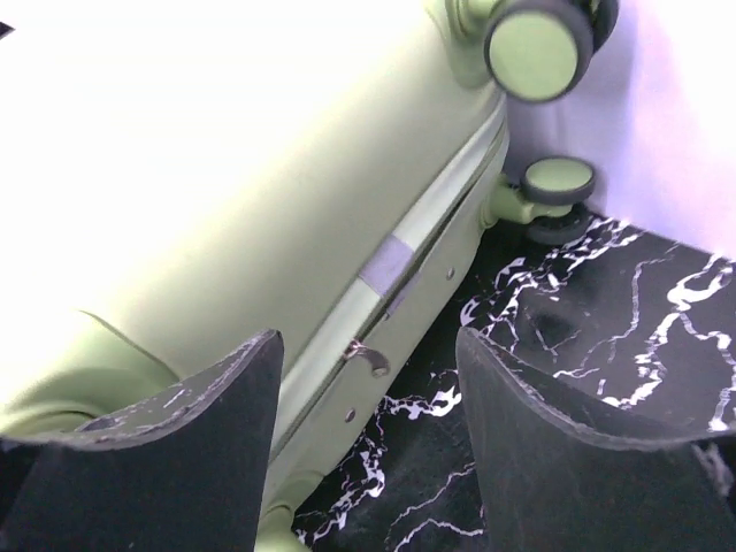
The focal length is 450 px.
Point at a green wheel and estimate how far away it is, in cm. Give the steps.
Pixel: (537, 46)
Edge pixels: (484, 51), (592, 51)
Size in pixels = 592 − 484 = 108 px
Actual size ≈ 5.3 cm
Depth = focal length × actual size ÷ size in pixels = 450 × 5.3 ÷ 108 = 22.1 cm
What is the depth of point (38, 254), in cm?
16.4
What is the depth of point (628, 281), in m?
0.332
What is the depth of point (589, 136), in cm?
33.4
